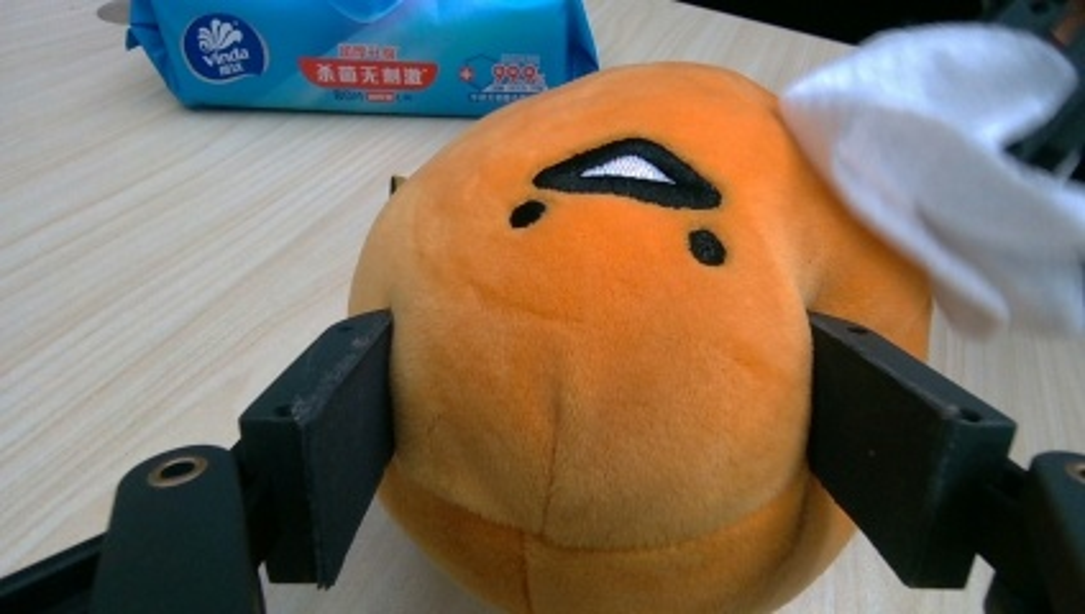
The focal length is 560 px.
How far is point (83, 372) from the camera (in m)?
0.16
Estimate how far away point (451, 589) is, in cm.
13.3
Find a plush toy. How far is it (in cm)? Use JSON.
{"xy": [607, 251], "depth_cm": 7.7}
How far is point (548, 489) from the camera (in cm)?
7.2
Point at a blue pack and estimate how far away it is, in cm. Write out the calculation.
Pixel: (351, 57)
Opposite edges: (149, 58), (594, 58)
Apparent size = 594 - 149 = 445 px
True size ~ 20.3 cm
Distance from the camera = focal length * true size / apparent size = 560 * 20.3 / 445 = 25.5 cm
